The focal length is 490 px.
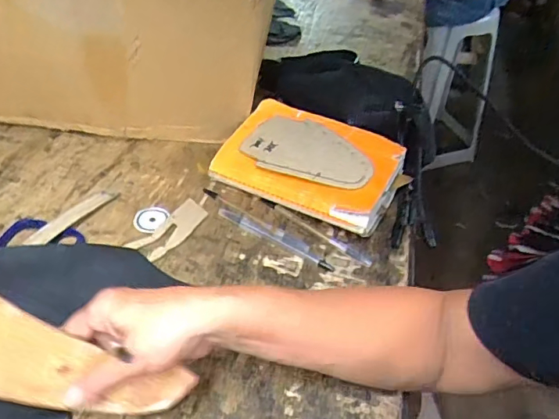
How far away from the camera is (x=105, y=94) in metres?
0.625

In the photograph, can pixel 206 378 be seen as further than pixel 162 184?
No

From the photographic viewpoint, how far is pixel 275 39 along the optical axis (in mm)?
908

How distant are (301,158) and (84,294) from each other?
0.878 ft

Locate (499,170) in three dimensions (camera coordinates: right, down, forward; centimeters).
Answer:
(89.0, -15.6, 196.8)

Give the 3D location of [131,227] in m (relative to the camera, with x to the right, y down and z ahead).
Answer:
(-0.162, 0.020, 0.535)

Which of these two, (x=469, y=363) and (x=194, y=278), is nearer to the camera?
(x=469, y=363)

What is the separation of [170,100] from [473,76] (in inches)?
69.56

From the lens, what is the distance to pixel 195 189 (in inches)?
23.06

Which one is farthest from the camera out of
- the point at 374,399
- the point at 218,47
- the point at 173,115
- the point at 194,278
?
the point at 173,115

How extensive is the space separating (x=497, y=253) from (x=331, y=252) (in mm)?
1093

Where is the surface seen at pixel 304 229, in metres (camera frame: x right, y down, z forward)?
(0.028, 0.022, 0.548)

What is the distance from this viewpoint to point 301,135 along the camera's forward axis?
59.0 centimetres

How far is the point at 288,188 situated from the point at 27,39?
1.118 ft

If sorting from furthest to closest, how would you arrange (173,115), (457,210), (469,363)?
(457,210) → (173,115) → (469,363)

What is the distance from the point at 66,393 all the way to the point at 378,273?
312mm

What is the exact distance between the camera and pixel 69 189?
57.4cm

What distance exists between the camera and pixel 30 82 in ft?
1.933

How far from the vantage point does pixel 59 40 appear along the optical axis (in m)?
0.556

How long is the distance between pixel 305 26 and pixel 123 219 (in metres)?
0.603

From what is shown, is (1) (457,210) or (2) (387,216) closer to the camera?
(2) (387,216)

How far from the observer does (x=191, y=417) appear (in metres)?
0.385

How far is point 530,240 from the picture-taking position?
4.697ft
